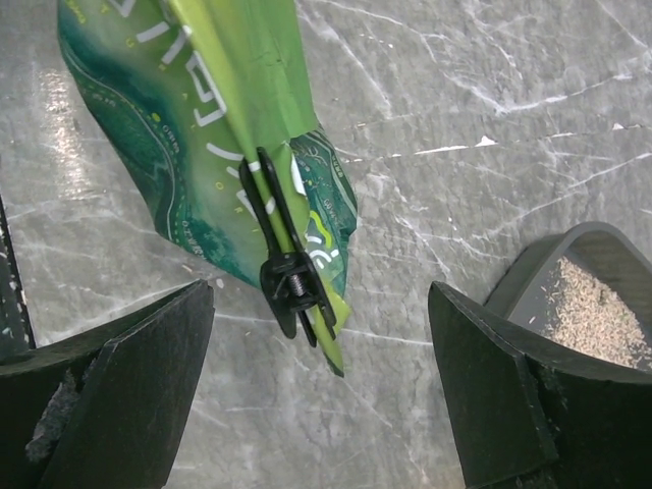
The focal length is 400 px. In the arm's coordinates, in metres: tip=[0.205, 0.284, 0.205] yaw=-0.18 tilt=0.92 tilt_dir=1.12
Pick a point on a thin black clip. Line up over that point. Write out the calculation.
Thin black clip: at (290, 282)
Spot straight below the gripper: (309, 288)
Offset right in the image: about -0.007 m
Offset up in the image: about 0.002 m
Image right, in the arm's axes = (cos(yaw), sin(yaw)) = (cos(-0.18), sin(-0.18)) = (0.984, -0.179)
Image up, in the arm's axes = (-sin(yaw), cos(yaw)) = (0.179, 0.984)
Move = offset right * image right + offset up * image up = -0.007 * (0.984, -0.179) + 0.002 * (0.179, 0.984) = (-0.007, 0.003) m
Target = tip + move = (0.205, 0.284) + (-0.007, 0.003) = (0.198, 0.287) m
Length of the move = sqrt((-0.007)^2 + 0.003^2) = 0.008 m
Already lined up (within 0.02 m)? 0.008 < 0.02, so yes
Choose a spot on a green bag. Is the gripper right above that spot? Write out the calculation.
Green bag: at (196, 84)
Spot straight below the gripper: (309, 288)
Offset right in the image: about -0.044 m
Offset up in the image: about 0.079 m
Image right, in the arm's axes = (cos(yaw), sin(yaw)) = (cos(-0.18), sin(-0.18)) = (0.984, -0.179)
Image up, in the arm's axes = (-sin(yaw), cos(yaw)) = (0.179, 0.984)
Move = offset right * image right + offset up * image up = -0.044 * (0.984, -0.179) + 0.079 * (0.179, 0.984) = (-0.029, 0.086) m
Target = tip + move = (0.205, 0.284) + (-0.029, 0.086) = (0.176, 0.370) m
Length of the move = sqrt((-0.029)^2 + 0.086^2) = 0.091 m
Lined up (within 0.02 m)? 0.091 >= 0.02, so no
